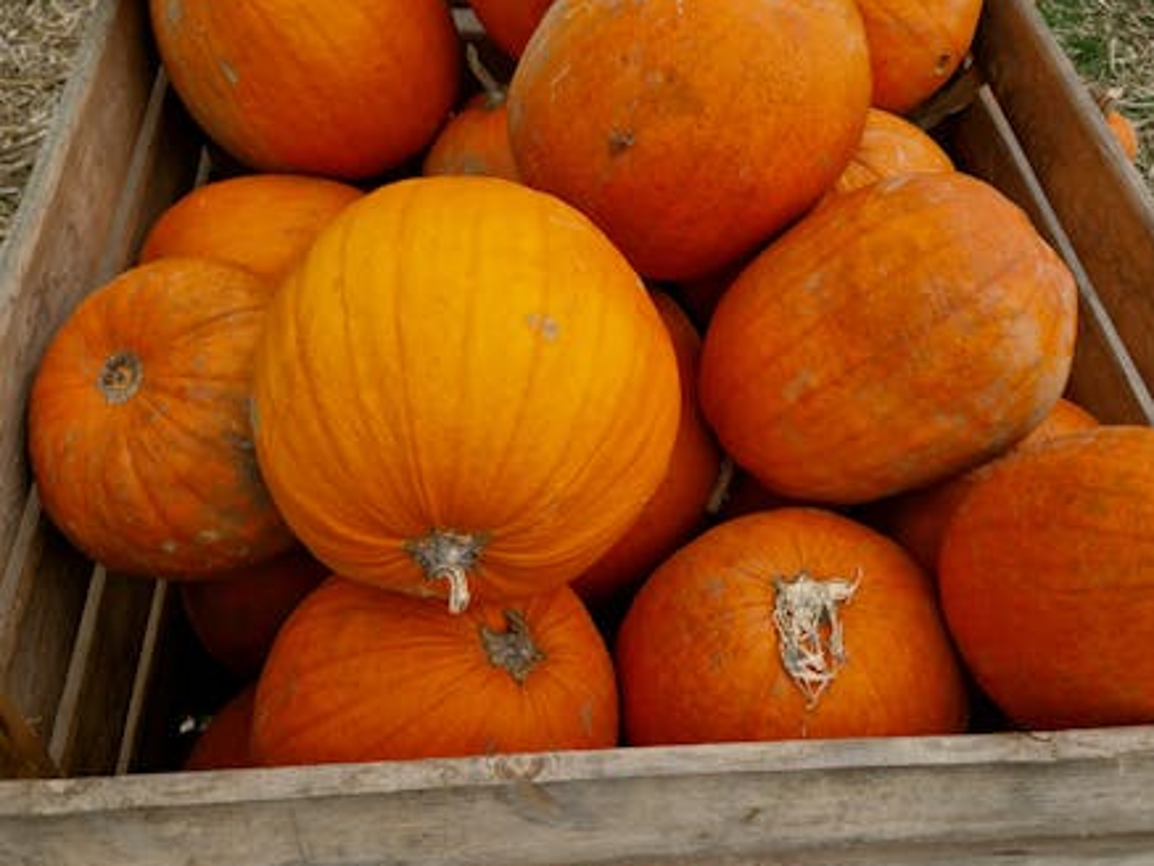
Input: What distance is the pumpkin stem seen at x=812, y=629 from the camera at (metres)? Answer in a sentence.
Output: The pumpkin stem seen at x=812, y=629 lies at roughly 1.260 m from the camera.
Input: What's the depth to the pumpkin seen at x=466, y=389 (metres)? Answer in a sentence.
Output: In this image, the depth of the pumpkin seen at x=466, y=389 is roughly 1.096 m.
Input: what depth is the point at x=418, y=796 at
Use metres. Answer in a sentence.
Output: From the viewpoint of this photo, the point at x=418, y=796 is 1.047 m away.
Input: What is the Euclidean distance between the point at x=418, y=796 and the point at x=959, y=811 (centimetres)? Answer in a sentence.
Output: Taking depth into account, the point at x=418, y=796 and the point at x=959, y=811 are 42.3 cm apart.
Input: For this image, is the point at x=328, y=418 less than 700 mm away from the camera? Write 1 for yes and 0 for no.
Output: 0
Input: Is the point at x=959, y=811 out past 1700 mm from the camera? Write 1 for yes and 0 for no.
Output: 0
